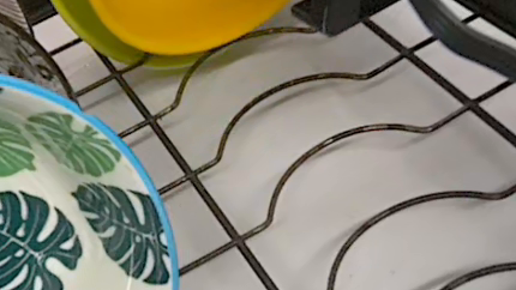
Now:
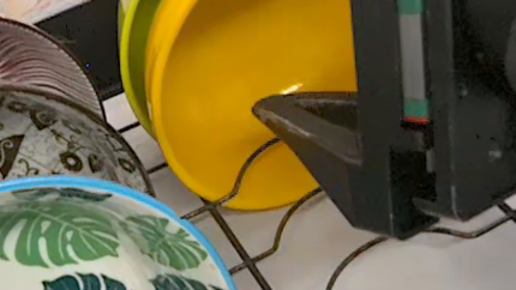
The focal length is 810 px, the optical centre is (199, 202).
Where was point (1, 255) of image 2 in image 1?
out of view
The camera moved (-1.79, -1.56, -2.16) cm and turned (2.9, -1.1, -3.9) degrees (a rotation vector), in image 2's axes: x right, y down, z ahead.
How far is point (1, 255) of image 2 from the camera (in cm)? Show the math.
In image 1: out of view, so can't triangulate
Depth by eye ≈ 24.7 cm
